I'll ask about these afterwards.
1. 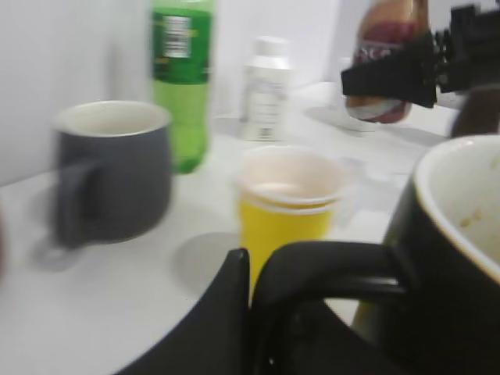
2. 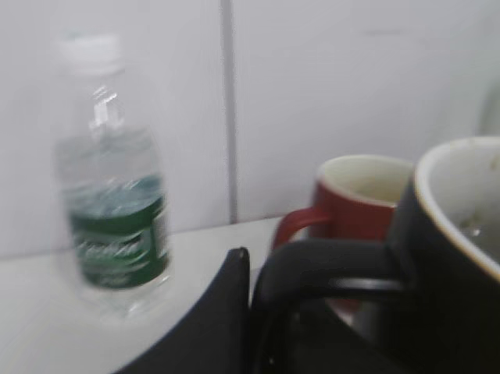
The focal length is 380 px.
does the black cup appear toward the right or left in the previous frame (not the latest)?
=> left
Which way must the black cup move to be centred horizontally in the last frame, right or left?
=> left
